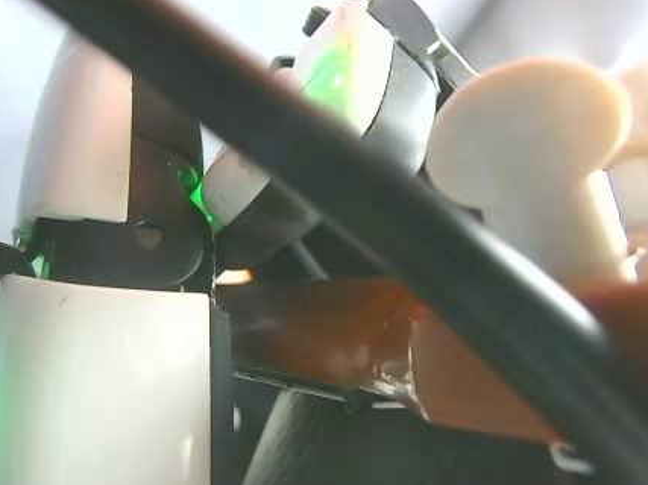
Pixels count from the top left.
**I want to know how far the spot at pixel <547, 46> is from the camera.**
382 mm

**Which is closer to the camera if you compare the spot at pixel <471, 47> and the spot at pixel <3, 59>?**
the spot at pixel <3, 59>

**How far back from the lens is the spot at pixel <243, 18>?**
312 mm

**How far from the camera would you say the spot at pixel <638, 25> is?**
312 mm

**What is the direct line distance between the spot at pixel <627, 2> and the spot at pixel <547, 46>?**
75 mm

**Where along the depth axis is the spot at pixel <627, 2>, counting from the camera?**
311 mm

